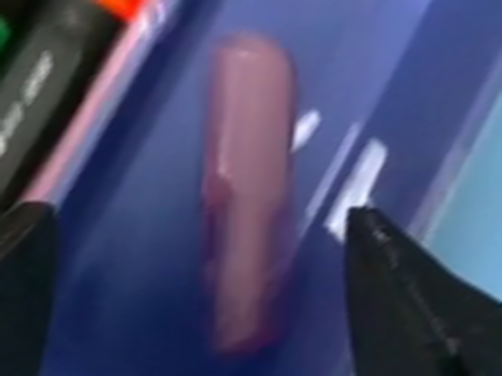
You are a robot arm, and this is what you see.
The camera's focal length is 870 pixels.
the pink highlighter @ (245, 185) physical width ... 0.9 inches.
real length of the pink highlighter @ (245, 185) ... 3.4 inches.
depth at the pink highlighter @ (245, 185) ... 9.0 inches.
